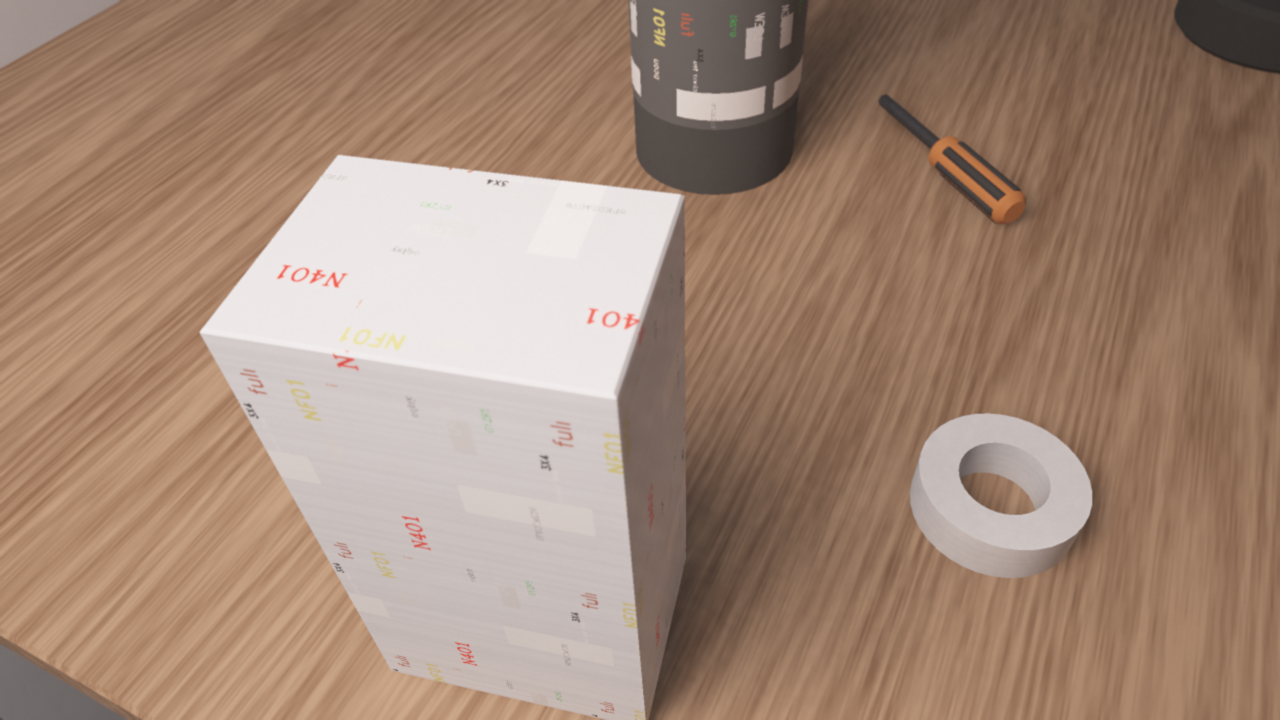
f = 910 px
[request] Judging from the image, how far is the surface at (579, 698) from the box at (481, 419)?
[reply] It's about 13.8 cm.
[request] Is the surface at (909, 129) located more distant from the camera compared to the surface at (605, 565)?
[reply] Yes
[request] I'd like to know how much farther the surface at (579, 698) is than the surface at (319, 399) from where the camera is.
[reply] Depth difference is 9.1 cm.
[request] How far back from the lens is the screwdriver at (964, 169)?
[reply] It's 45.9 cm away.
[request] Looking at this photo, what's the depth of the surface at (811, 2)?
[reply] 62.1 cm or so.
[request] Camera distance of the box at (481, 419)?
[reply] Around 18.7 cm.
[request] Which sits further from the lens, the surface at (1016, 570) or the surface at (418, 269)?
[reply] The surface at (1016, 570) is further away.
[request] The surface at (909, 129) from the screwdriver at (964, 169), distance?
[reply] Roughly 5.2 cm in a straight line.
